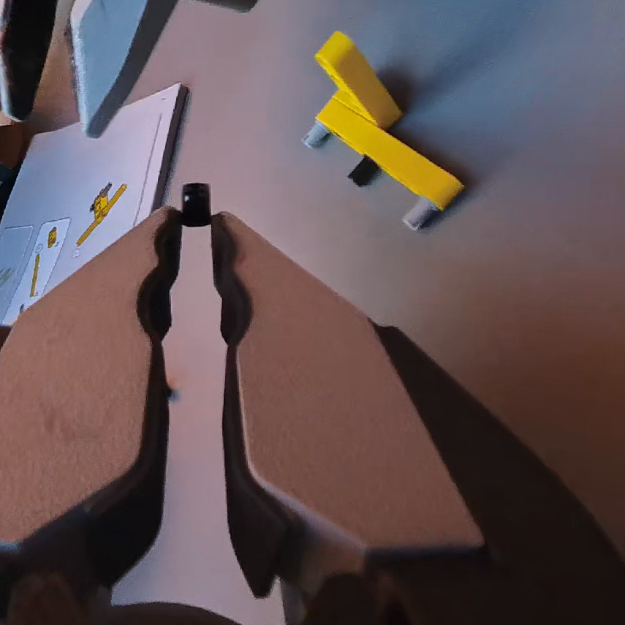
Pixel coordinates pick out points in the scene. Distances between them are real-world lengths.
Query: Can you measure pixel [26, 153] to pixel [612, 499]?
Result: 0.273 metres
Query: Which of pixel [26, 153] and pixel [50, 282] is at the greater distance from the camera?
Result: pixel [26, 153]
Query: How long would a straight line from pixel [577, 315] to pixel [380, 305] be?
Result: 0.044 metres
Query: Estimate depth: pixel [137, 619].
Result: 0.161 metres
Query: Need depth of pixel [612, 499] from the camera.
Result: 0.128 metres
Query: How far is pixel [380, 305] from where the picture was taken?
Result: 0.162 metres
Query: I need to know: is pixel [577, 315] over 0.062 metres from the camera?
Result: yes
